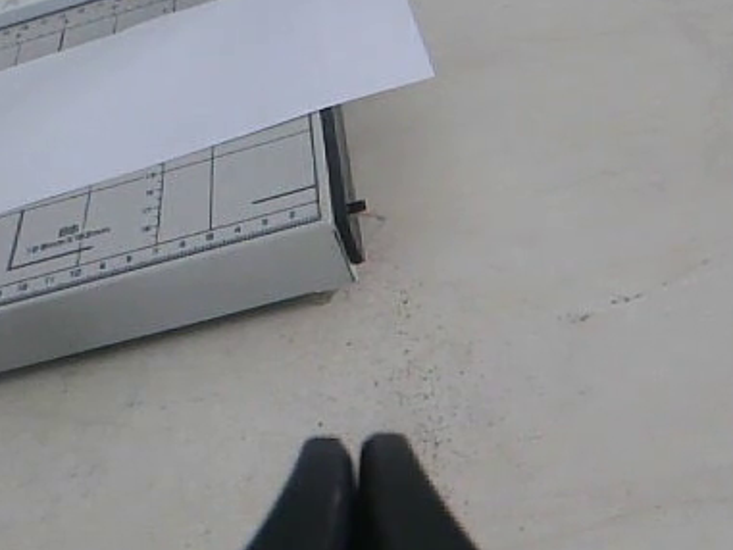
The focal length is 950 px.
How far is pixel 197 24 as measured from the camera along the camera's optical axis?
0.428 m

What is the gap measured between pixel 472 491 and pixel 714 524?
0.219ft

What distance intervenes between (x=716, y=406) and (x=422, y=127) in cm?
17.4

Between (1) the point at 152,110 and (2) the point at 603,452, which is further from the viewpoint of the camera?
(1) the point at 152,110

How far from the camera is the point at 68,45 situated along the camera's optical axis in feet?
1.474

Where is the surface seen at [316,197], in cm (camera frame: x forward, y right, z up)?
(32.8, -1.7, 2.7)

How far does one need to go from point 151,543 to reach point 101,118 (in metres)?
0.184

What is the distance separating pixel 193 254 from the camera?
12.87 inches

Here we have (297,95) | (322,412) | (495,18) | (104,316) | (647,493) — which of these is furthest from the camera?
(495,18)

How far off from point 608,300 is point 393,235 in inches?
3.43

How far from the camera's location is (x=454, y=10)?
17.70 inches

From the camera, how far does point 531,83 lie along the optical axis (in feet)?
1.307

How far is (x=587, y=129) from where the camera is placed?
0.371m

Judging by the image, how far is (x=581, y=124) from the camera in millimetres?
374

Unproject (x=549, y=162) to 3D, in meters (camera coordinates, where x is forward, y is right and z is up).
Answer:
(0.365, 0.070, 0.043)

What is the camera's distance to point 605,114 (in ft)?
1.227

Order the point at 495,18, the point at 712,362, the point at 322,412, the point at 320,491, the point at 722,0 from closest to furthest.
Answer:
the point at 320,491, the point at 712,362, the point at 322,412, the point at 722,0, the point at 495,18

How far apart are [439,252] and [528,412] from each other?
7.8cm

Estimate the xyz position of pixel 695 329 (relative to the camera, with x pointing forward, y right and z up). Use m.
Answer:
(0.299, 0.103, -0.017)

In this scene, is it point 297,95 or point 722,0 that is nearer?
point 297,95

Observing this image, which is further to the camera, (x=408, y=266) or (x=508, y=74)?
(x=508, y=74)

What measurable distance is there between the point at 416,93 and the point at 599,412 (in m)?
0.182

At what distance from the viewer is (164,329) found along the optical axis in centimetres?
35.0
